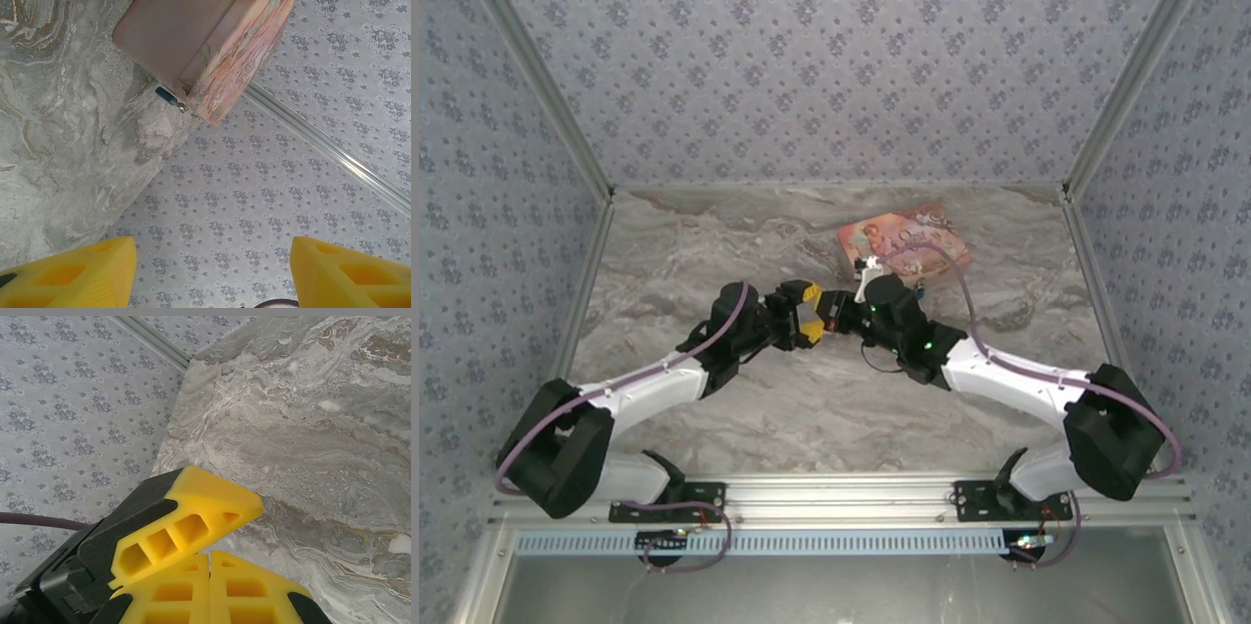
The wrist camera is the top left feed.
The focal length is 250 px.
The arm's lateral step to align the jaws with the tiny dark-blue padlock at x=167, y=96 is 56 mm to the left.
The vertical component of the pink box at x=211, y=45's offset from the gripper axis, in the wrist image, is 64 mm up.
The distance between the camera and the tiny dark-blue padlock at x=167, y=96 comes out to 315 mm.
